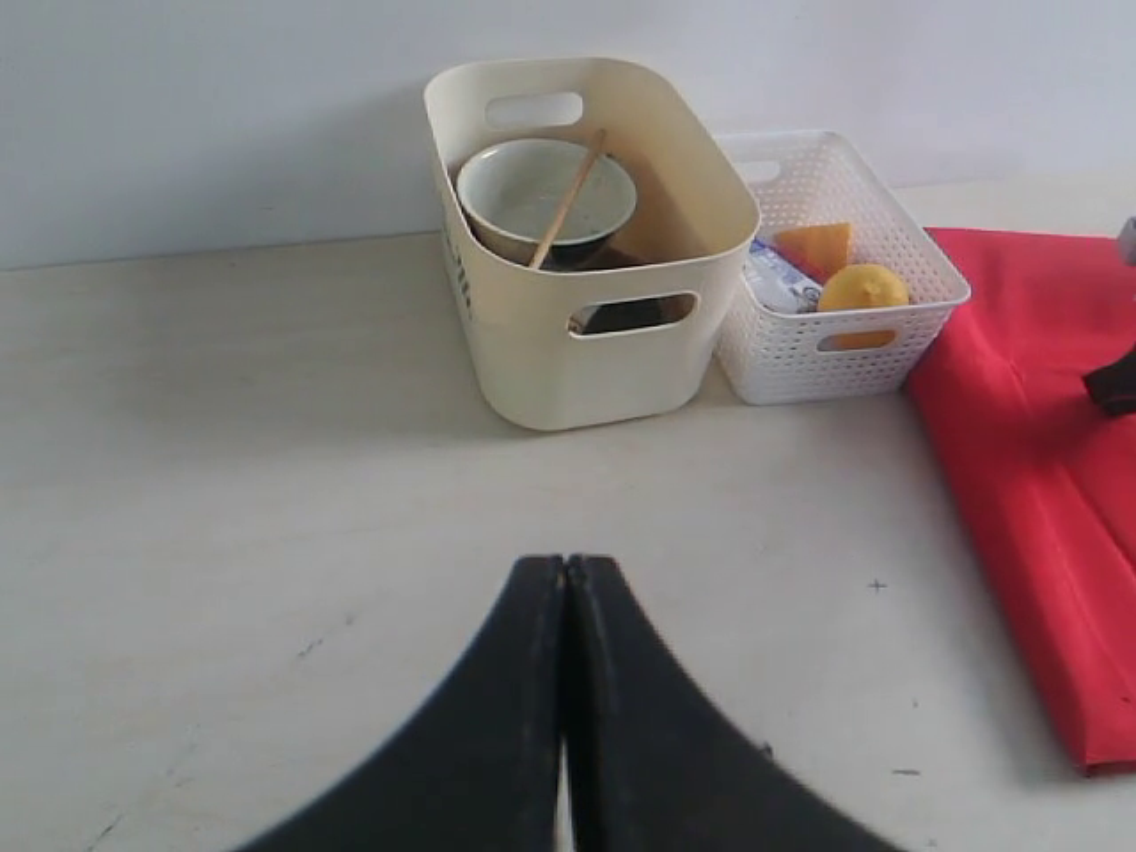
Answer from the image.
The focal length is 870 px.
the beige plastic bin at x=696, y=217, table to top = 13.8 centimetres
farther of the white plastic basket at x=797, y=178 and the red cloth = The white plastic basket
